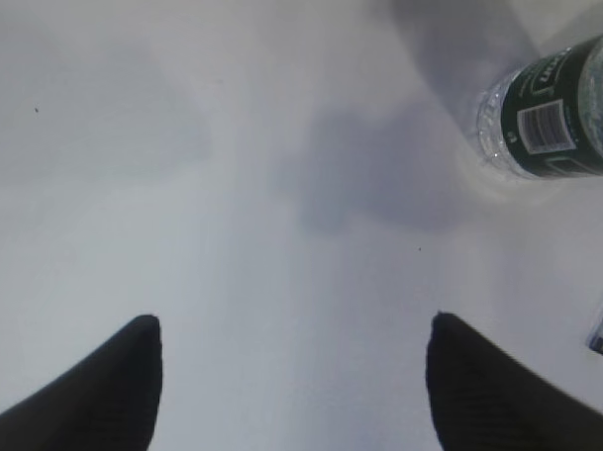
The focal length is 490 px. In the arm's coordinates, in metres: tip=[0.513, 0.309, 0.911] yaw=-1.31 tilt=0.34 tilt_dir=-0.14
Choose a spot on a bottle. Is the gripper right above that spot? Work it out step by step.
Bottle: at (540, 119)
Going straight down, the gripper lands at: (256, 267)
Gap right in the image ≈ 0.116 m
Gap up in the image ≈ 0.071 m
Image right, in the arm's axes = (cos(yaw), sin(yaw)) = (cos(-1.31), sin(-1.31)) = (0.258, -0.966)
Image up, in the arm's axes = (-sin(yaw), cos(yaw)) = (0.966, 0.258)
Move = gap right × image right + gap up × image up = 0.116 × (0.258, -0.966) + 0.071 × (0.966, 0.258) = (0.099, -0.094) m
New position = tip + move = (0.513, 0.309) + (0.099, -0.094) = (0.612, 0.215) m
Distance to move = √(0.099² + (-0.094)²) = 0.137 m
Lined up (within 0.02 m)? 0.137 ≥ 0.02, so no
